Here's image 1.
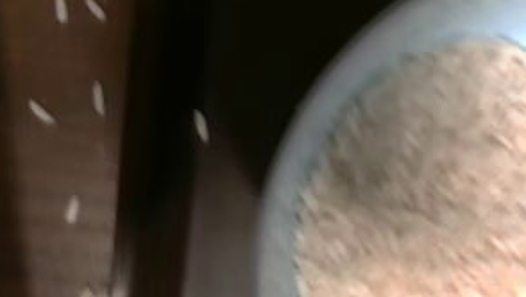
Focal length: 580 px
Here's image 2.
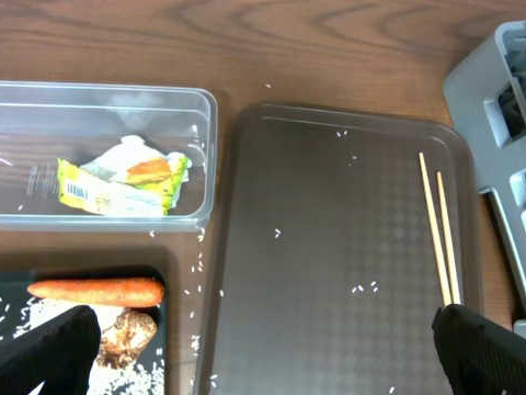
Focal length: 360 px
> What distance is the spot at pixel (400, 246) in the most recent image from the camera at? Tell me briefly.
Approximately 408 millimetres.
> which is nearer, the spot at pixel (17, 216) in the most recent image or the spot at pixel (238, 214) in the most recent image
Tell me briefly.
The spot at pixel (17, 216) in the most recent image is closer to the camera.
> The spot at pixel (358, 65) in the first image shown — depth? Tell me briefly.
124 millimetres from the camera.
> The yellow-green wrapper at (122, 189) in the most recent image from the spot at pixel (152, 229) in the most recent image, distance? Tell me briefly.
I'd say 60 millimetres.
